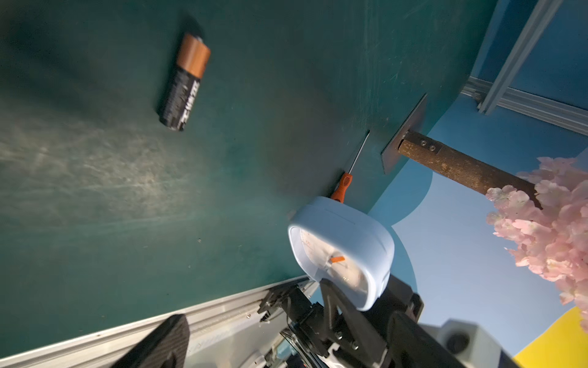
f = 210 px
Q1. up or down in the cam view to aim at the battery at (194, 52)
A1. up

Q2. How far left or right of the fingertips is the orange-handled screwdriver (millimeters)?
A2. right 98

Q3. With respect to the gripper, is the battery located on the left or on the right?
A3. left

Q4. How far ahead along the tool axis is the battery from the TCP (millimeters)? Digits only.
A4. 73

